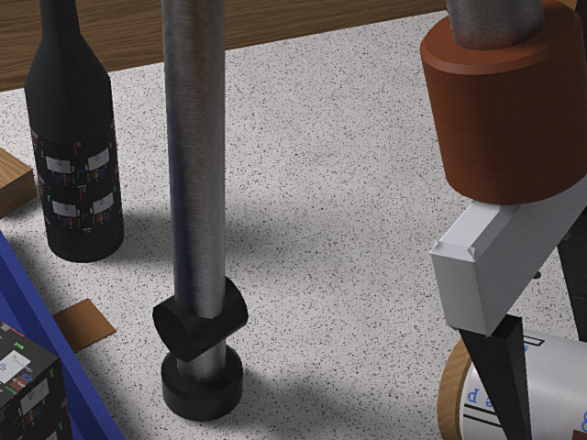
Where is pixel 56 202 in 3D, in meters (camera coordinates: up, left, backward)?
(0.017, 0.220, -1.045)

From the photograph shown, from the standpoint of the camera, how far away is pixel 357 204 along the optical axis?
3.847ft

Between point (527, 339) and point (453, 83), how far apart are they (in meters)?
0.196

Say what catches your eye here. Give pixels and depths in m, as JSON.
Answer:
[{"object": "tile", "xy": [83, 324], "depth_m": 1.033}]

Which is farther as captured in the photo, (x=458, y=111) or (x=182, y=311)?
(x=182, y=311)

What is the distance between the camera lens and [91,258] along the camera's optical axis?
109.3 centimetres

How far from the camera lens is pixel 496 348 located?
540 mm

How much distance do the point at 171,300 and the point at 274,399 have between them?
0.488 feet

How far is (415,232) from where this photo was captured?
114.5cm

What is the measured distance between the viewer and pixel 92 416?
2.878ft

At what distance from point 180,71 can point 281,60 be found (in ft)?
2.106

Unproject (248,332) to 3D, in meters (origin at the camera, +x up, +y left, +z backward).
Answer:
(-0.104, 0.042, -1.037)

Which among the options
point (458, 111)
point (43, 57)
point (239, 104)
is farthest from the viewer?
point (239, 104)

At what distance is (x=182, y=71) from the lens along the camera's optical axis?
28.68 inches

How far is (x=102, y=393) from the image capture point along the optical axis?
0.979 metres

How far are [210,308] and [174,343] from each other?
0.049 m

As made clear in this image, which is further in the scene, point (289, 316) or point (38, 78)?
point (289, 316)

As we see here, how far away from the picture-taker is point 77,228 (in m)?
1.063
